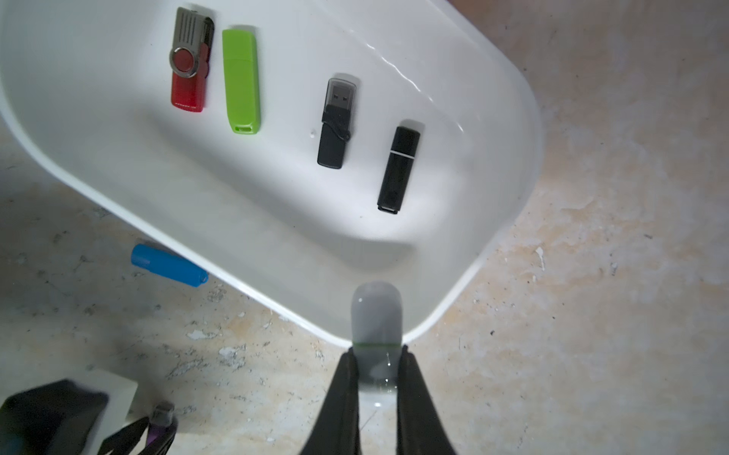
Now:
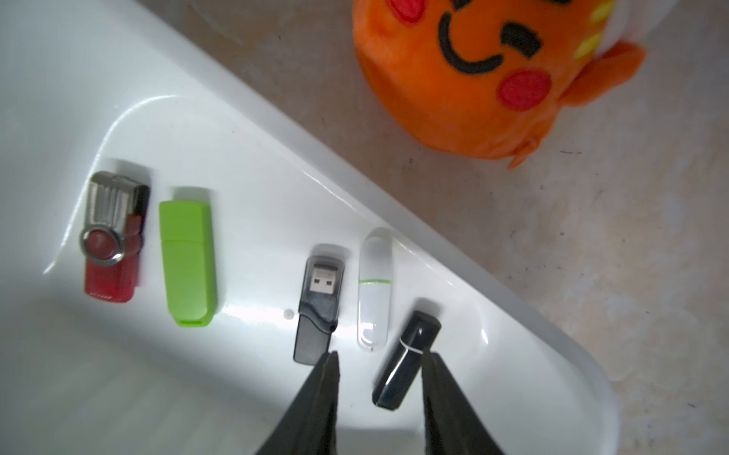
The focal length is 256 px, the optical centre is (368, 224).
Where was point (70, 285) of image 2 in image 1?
[156, 104]
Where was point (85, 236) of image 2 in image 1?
[174, 52]
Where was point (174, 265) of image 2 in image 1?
[232, 79]
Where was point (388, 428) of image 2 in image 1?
[389, 240]
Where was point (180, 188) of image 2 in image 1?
[235, 25]
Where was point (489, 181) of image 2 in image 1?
hidden
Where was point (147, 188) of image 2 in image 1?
[212, 23]
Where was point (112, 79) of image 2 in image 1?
out of view
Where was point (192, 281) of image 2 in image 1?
[245, 93]
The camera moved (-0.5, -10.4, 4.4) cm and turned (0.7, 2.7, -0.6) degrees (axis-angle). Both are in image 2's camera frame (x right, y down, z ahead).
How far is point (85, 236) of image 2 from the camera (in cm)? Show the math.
Same point in image 1: (174, 52)
Lens distortion: small, but non-square pixels can throw off triangulation
Depth ≈ 11.1 cm
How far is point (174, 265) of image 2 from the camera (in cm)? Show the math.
Same point in image 1: (232, 79)
Lens distortion: small, but non-square pixels can throw off triangulation
Depth ≈ 11.8 cm
